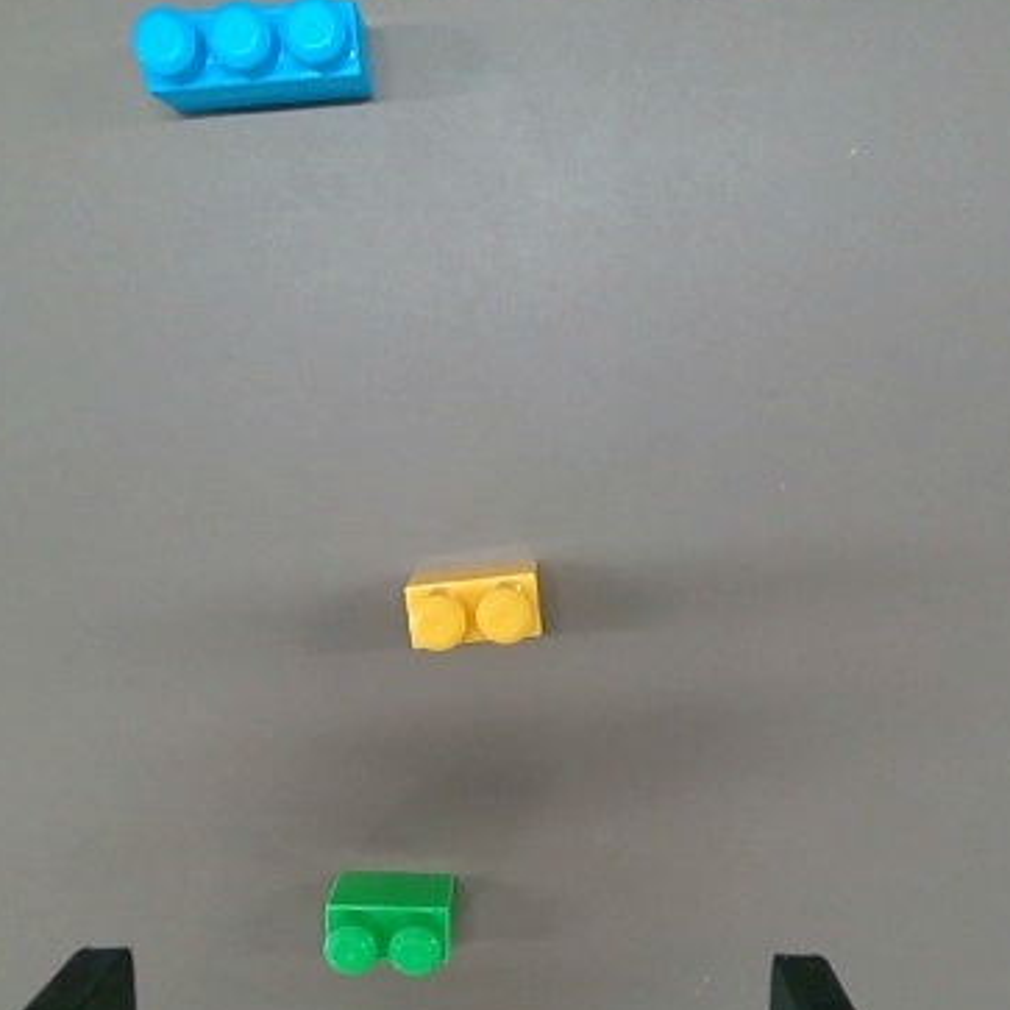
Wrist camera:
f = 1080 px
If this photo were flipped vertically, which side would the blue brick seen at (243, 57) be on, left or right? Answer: Left
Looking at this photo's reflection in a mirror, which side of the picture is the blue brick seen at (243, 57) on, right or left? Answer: Right
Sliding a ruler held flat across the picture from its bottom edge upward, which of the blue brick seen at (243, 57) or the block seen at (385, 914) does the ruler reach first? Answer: The block
